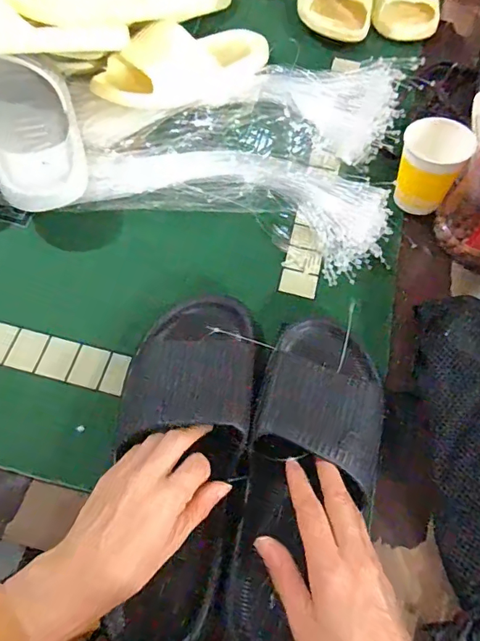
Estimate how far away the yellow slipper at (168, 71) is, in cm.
54.7
